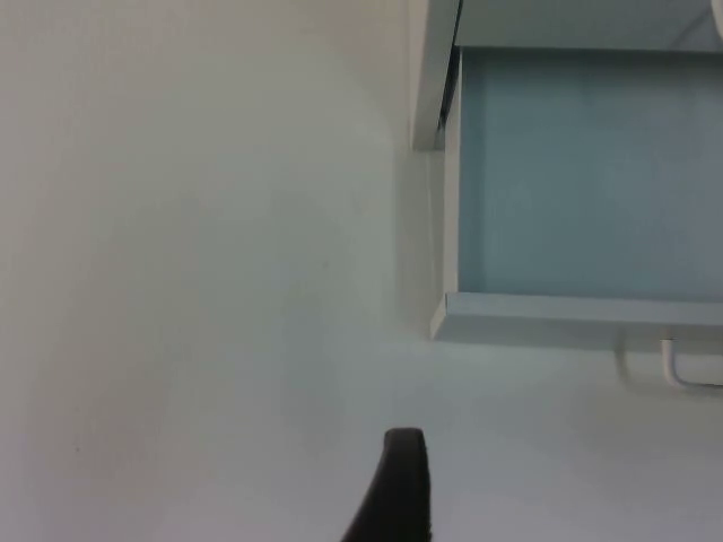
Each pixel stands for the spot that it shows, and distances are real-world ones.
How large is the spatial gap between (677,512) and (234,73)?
1.284 feet

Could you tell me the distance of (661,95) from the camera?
436mm

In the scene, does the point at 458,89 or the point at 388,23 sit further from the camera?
the point at 388,23

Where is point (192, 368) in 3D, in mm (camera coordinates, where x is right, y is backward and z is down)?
(-101, -406, 50)

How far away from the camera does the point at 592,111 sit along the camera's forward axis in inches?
17.19

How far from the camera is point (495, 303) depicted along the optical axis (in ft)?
1.121

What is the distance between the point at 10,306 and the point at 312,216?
189mm

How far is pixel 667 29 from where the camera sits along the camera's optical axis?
35.7 cm

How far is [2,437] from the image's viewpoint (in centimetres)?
38.9

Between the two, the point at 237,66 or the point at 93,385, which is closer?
the point at 93,385

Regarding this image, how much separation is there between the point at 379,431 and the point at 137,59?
312 mm

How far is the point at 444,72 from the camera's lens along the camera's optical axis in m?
0.385

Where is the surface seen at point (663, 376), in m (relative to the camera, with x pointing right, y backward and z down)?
(0.174, -0.407, 0.054)

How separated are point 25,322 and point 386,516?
1.269ft

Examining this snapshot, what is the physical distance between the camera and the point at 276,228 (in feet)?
1.450

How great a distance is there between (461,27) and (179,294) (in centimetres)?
22.3

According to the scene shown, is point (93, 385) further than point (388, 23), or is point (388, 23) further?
point (388, 23)

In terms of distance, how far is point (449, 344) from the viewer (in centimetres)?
41.3

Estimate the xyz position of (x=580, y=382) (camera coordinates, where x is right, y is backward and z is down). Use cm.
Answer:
(12.4, -40.4, 5.7)

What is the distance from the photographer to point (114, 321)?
1.367ft

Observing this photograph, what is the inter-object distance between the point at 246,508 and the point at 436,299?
0.533ft
